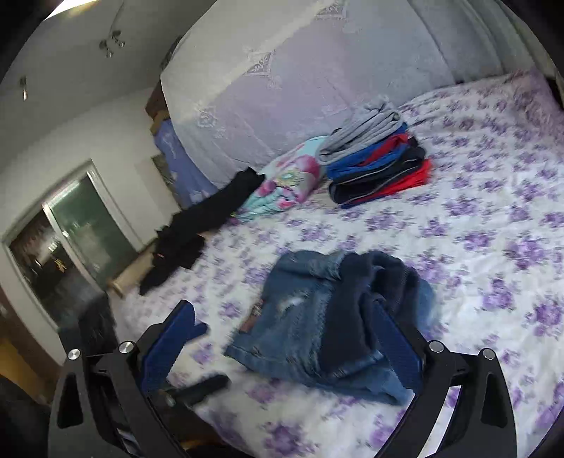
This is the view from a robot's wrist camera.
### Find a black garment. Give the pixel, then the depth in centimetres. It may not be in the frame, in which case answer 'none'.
(200, 225), 94 cm

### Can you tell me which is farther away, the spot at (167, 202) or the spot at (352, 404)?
the spot at (167, 202)

